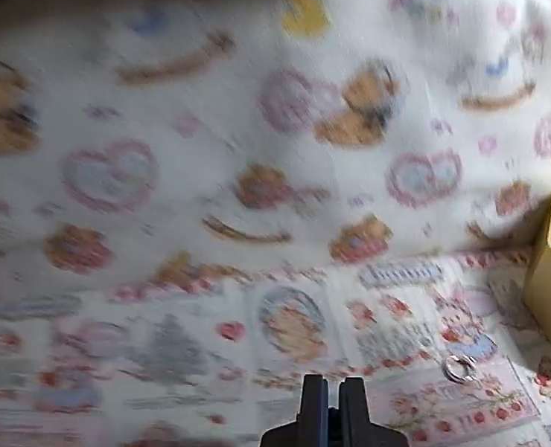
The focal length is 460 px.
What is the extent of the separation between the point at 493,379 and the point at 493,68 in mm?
133

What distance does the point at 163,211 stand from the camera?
0.184m

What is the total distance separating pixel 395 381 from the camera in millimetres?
174

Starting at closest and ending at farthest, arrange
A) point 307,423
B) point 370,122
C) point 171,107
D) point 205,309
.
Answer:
point 307,423 → point 171,107 → point 370,122 → point 205,309

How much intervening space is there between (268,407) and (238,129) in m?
0.104

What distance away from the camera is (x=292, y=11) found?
13.6 cm

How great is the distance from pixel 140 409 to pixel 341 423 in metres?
0.095

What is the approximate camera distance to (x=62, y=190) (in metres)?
0.164

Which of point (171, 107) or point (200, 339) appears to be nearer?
point (171, 107)

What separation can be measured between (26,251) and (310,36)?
0.145m

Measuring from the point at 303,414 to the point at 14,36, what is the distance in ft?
0.458

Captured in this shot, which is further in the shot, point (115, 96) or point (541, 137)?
point (541, 137)

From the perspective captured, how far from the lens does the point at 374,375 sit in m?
0.177

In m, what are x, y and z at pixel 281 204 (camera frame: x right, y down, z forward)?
(0.002, -0.008, 0.194)

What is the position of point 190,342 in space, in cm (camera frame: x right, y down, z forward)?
(-3.6, 4.9, 18.4)

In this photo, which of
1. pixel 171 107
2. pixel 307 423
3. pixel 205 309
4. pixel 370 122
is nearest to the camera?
pixel 307 423

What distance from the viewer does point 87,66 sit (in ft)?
0.443

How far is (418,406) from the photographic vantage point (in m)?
0.165

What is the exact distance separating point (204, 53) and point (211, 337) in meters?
0.113

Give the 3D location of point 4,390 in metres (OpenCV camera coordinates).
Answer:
(-0.114, 0.065, 0.156)

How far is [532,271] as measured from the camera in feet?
0.683

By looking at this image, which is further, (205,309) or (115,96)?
(205,309)

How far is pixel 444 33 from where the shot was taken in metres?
0.150
